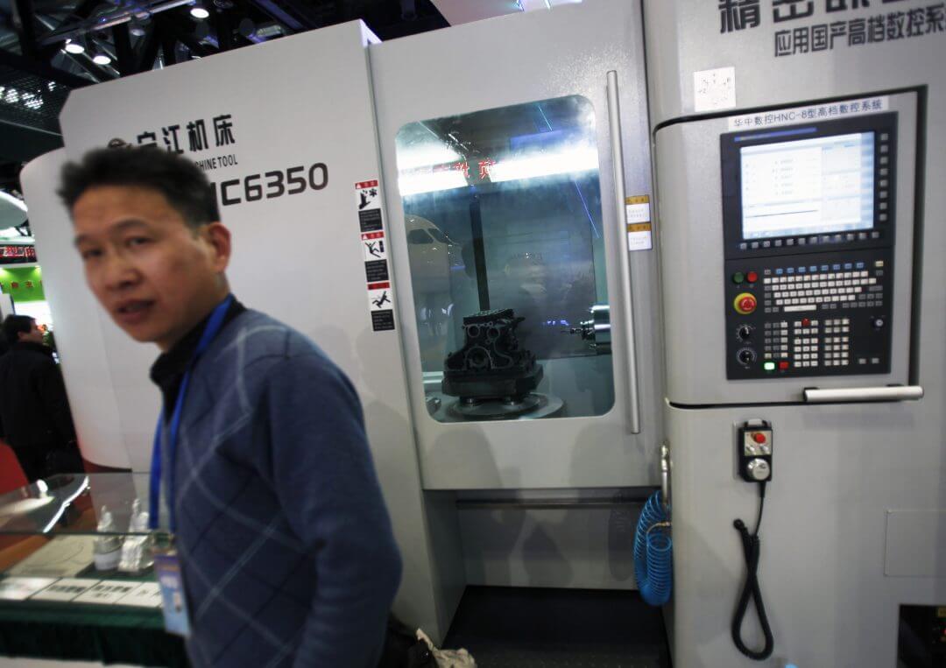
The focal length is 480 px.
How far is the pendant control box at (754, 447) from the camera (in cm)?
143.2
